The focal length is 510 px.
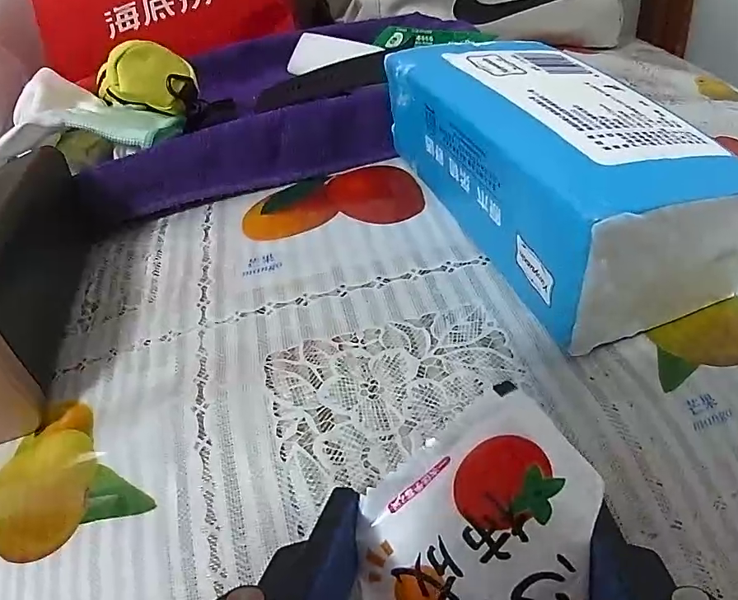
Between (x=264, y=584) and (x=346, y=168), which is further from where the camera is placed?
(x=346, y=168)

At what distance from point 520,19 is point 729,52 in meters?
0.335

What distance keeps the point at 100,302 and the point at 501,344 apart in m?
0.170

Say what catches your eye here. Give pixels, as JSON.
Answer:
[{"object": "fruit-printed lace cloth", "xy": [310, 339]}]

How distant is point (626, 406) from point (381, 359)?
77 millimetres

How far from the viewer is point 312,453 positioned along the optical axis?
136 millimetres

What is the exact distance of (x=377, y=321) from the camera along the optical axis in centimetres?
17.2

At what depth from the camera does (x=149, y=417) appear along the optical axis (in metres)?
0.154

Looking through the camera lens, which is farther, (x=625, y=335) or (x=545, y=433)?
(x=625, y=335)

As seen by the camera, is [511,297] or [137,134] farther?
[137,134]

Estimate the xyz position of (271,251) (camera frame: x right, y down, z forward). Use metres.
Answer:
(-0.041, -0.021, 0.210)

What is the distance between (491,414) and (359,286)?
8.9 centimetres

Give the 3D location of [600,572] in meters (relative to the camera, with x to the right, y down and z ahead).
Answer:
(0.045, 0.054, 0.082)

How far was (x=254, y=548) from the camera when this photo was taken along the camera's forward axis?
117 mm

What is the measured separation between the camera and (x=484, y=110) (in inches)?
6.29

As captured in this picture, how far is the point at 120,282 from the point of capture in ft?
0.696

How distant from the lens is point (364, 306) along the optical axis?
178 millimetres

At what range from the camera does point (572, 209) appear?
11.8cm
